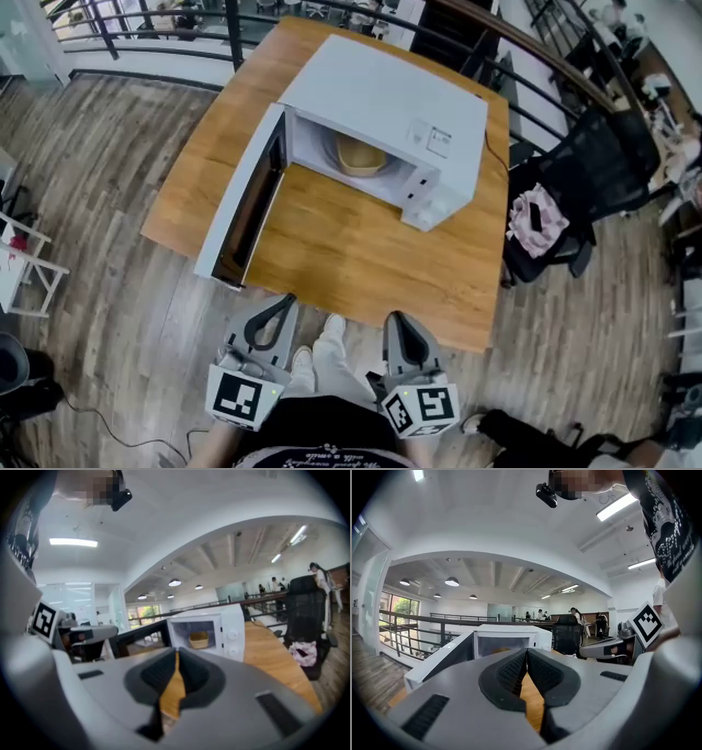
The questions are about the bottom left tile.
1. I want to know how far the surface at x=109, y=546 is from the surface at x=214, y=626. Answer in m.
~3.806 metres
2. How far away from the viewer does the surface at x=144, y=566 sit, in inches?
~76.3 inches
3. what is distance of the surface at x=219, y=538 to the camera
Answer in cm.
~248.3 centimetres
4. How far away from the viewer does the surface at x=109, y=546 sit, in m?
~2.043 metres
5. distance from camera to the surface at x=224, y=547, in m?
~2.972 metres
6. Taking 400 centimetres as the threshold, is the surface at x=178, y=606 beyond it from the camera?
Yes
